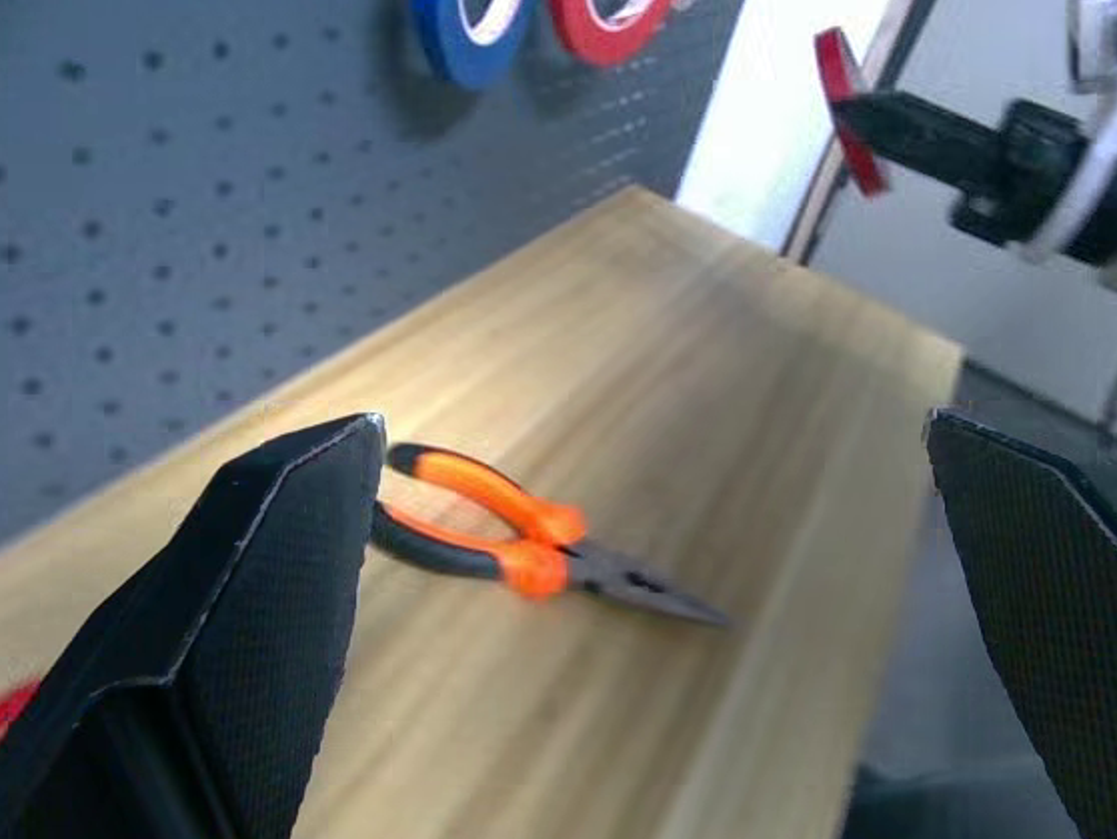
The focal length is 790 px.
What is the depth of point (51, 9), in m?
0.195
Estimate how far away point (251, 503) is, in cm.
7.2
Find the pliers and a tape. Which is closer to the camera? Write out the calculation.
Pliers: at (551, 559), depth ≈ 31.8 cm
Tape: at (599, 39), depth ≈ 41.1 cm
Compare the depths: 31.8 < 41.1
Closer to the camera: pliers
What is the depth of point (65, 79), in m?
0.207
